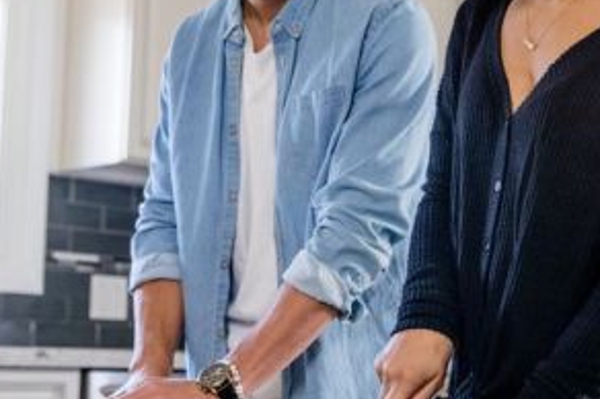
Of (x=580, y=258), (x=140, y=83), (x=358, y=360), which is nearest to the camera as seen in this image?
(x=580, y=258)

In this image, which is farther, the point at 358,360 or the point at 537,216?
the point at 358,360

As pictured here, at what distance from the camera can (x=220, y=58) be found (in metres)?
1.64

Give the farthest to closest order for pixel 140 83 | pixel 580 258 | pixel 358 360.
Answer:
pixel 140 83 → pixel 358 360 → pixel 580 258

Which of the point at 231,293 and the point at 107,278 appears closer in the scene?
the point at 231,293

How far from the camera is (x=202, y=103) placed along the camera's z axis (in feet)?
5.44

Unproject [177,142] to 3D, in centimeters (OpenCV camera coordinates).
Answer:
(-17, -8, 167)

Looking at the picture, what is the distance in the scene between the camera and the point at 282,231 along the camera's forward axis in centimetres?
152

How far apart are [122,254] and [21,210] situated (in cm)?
39

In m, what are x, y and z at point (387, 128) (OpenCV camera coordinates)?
(0.10, -0.08, 1.48)

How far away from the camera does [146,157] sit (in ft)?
12.3

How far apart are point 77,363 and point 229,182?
1821 mm

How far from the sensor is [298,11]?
158 centimetres

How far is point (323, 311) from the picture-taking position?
1370 mm

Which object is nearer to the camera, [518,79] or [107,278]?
[518,79]

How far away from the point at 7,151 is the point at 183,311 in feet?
7.87

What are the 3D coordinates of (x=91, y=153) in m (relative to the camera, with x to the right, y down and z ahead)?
(-0.65, -0.14, 3.85)

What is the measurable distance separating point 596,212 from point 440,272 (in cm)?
19

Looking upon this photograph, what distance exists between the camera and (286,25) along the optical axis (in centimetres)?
158

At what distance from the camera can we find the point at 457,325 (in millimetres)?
1201

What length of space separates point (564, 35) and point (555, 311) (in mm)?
275

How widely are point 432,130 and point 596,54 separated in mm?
261

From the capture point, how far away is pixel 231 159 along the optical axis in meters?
1.58
